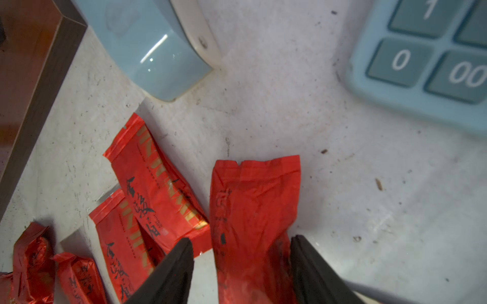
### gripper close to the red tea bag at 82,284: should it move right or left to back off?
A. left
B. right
B

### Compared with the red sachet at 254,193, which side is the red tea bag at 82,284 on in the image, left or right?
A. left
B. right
A

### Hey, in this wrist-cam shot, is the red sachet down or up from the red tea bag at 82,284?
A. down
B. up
B

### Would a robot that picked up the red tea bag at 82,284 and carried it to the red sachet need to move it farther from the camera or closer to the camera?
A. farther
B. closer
B

